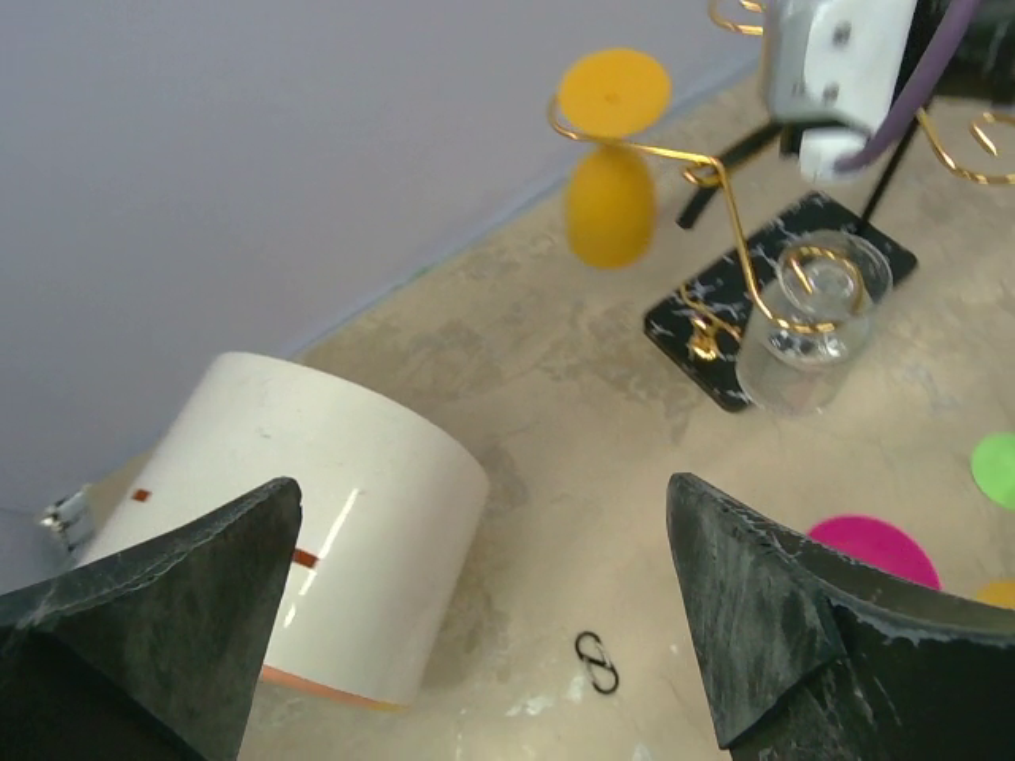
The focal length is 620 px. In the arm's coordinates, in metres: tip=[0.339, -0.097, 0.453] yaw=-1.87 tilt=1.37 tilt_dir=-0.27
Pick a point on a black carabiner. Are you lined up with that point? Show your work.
Black carabiner: at (597, 658)
Where the gripper would land if it went straight down: (583, 676)
Offset right in the picture ≈ 0.013 m
Offset up in the picture ≈ 0.013 m
Picture right, in the arm's axes = (cos(yaw), sin(yaw)) = (cos(-1.87), sin(-1.87)) = (-0.295, -0.956)
Picture up, in the arm's axes = (-sin(yaw), cos(yaw)) = (0.956, -0.295)
Move = offset right · picture right + offset up · picture up = 0.013 · (-0.295, -0.956) + 0.013 · (0.956, -0.295) = (0.009, -0.016) m
Goal = tip + move = (0.339, -0.097) + (0.009, -0.016) = (0.348, -0.113) m
Length of the move = √(0.009² + (-0.016)²) = 0.018 m
Lined up (within 0.02 m)? 0.018 < 0.02, so yes
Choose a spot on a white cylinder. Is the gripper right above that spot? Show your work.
White cylinder: at (392, 490)
Where the gripper would land if it went straight down: (583, 676)
Offset right in the picture ≈ -0.099 m
Offset up in the picture ≈ 0.086 m
Picture right, in the arm's axes = (cos(yaw), sin(yaw)) = (cos(-1.87), sin(-1.87)) = (-0.295, -0.956)
Picture up, in the arm's axes = (-sin(yaw), cos(yaw)) = (0.956, -0.295)
Move = offset right · picture right + offset up · picture up = -0.099 · (-0.295, -0.956) + 0.086 · (0.956, -0.295) = (0.111, 0.069) m
Goal = tip + move = (0.339, -0.097) + (0.111, 0.069) = (0.450, -0.028) m
Length of the move = √(0.111² + 0.069²) = 0.131 m
Lined up (within 0.02 m)? 0.131 ≥ 0.02, so no
